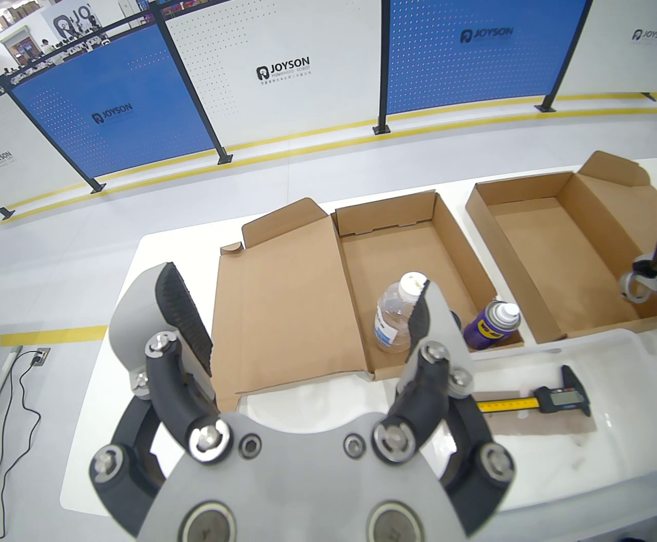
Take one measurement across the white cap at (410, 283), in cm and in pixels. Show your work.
Actual span ~ 3.4 cm
Edge pixels: (404, 300), (416, 272)
Span in pixels = sqrt((416 - 404)**2 + (300 - 272)**2) = 30 px
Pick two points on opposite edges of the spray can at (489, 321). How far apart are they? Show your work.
Actual span ~ 4.3 cm
Edge pixels: (481, 311), (503, 338)
Span in pixels = sqrt((503 - 481)**2 + (338 - 311)**2) = 35 px
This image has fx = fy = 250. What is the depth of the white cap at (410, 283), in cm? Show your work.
Distance from the camera = focal length * actual span / span in pixels = 250 * 3.4 / 30 = 28.3 cm
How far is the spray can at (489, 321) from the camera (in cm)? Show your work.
Distance from the camera = focal length * actual span / span in pixels = 250 * 4.3 / 35 = 30.7 cm
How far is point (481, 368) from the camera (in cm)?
36.6
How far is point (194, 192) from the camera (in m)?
2.116
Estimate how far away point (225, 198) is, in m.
2.007
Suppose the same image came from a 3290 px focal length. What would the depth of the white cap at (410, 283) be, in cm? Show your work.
Distance from the camera = focal length * actual span / span in pixels = 3290 * 3.4 / 30 = 372.9 cm
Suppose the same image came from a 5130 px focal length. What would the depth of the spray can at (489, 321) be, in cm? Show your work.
Distance from the camera = focal length * actual span / span in pixels = 5130 * 4.3 / 35 = 630.3 cm
